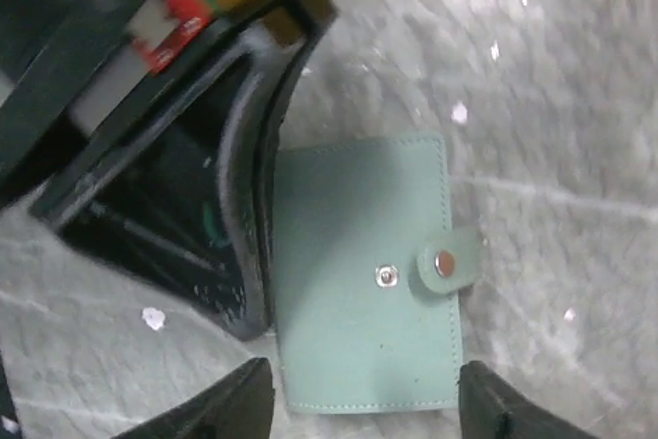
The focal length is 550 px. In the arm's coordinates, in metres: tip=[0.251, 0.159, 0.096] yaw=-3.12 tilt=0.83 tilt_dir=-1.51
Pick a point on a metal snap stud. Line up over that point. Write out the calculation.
Metal snap stud: pixel (386, 273)
Spot straight below the gripper: (384, 338)
Error right in the image ≈ 0.001 m
Error up in the image ≈ 0.025 m
Image right, in the arm's axes = (cos(yaw), sin(yaw)) = (cos(-3.12), sin(-3.12)) = (-1.000, -0.022)
Image up, in the arm's axes = (-sin(yaw), cos(yaw)) = (0.022, -1.000)
Move = error right · image right + error up · image up = 0.001 · (-1.000, -0.022) + 0.025 · (0.022, -1.000) = (0.000, -0.025) m
New position = tip + move = (0.251, 0.159) + (0.000, -0.025) = (0.251, 0.134) m
Distance to move = √(0.000² + (-0.025)²) = 0.025 m
Already lined up (within 0.02 m)? 0.025 ≥ 0.02, so no
